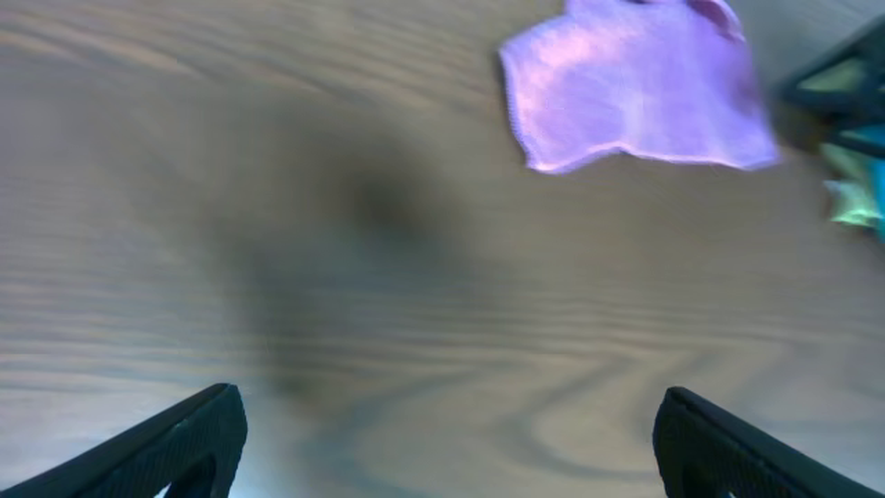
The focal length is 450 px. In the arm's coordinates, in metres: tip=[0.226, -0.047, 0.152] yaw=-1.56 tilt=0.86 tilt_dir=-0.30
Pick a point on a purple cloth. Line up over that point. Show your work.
Purple cloth: at (631, 78)
Going straight down, the gripper lands at: (341, 411)
Error right in the image ≈ 0.217 m
Error up in the image ≈ 0.269 m
Image right, in the arm's axes = (cos(yaw), sin(yaw)) = (cos(-1.56), sin(-1.56)) = (0.011, -1.000)
Image up, in the arm's axes = (-sin(yaw), cos(yaw)) = (1.000, 0.011)
Move = error right × image right + error up × image up = 0.217 × (0.011, -1.000) + 0.269 × (1.000, 0.011) = (0.271, -0.214) m
New position = tip + move = (0.226, -0.047) + (0.271, -0.214) = (0.497, -0.261) m
Length of the move = √(0.271² + (-0.214)²) = 0.345 m
Lined up to begin with (within 0.02 m)? 0.345 ≥ 0.02, so no
